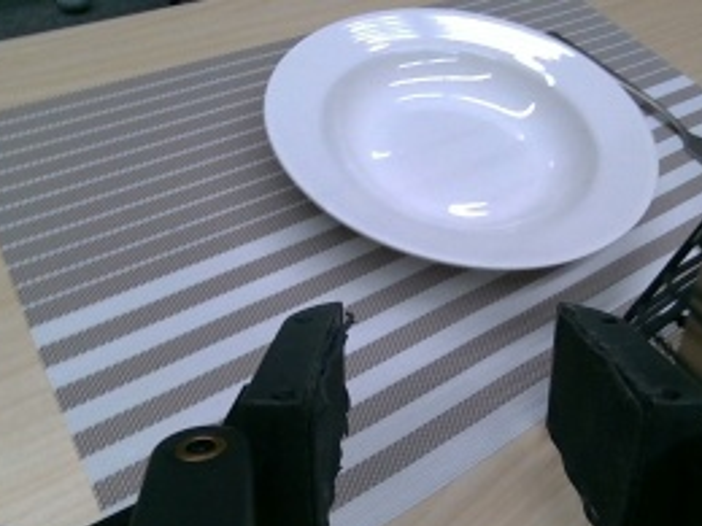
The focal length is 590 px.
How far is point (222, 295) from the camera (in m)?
0.27
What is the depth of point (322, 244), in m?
0.30
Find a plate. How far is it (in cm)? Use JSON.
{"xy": [460, 136], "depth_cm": 34.6}
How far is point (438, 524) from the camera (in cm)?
22.8
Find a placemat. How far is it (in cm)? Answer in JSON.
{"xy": [168, 246], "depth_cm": 28.4}
